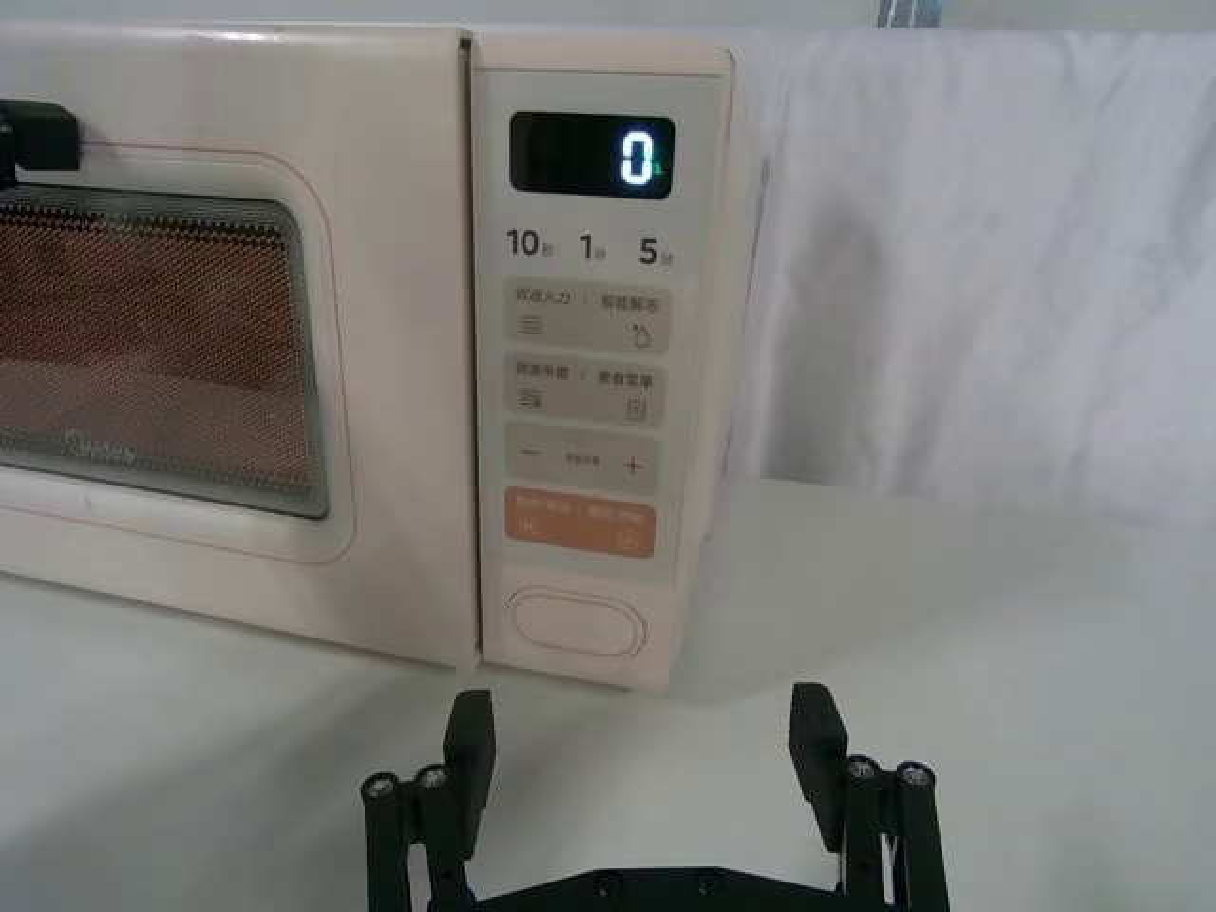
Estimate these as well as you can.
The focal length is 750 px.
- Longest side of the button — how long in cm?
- Maybe 5.7 centimeters.
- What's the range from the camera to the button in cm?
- The button sits about 30.4 centimeters away.
